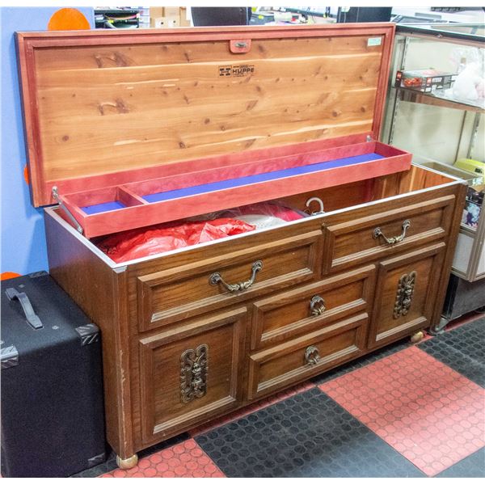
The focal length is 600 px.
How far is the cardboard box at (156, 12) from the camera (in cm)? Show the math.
Edges: (149, 12), (164, 12)
True size ~ 13.5 cm
Size in the image = 164 - 149 = 15 px
Depth = focal length * true size / size in the image = 600 * 13.5 / 15 = 540.0 cm
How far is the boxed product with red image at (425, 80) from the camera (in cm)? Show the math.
Edges: (395, 80), (454, 80)
True size ~ 26.1 cm
Size in the image = 454 - 395 = 59 px
Depth = focal length * true size / size in the image = 600 * 26.1 / 59 = 265.4 cm
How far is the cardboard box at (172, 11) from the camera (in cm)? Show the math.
Edges: (163, 11), (179, 11)
True size ~ 14.6 cm
Size in the image = 179 - 163 = 16 px
Depth = focal length * true size / size in the image = 600 * 14.6 / 16 = 547.5 cm
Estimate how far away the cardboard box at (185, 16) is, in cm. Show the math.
Edges: (184, 6), (186, 26)
True size ~ 18.1 cm
Size in the image = sqrt((186 - 184)**2 + (26 - 6)**2) = 20 px
Depth = focal length * true size / size in the image = 600 * 18.1 / 20 = 543.0 cm
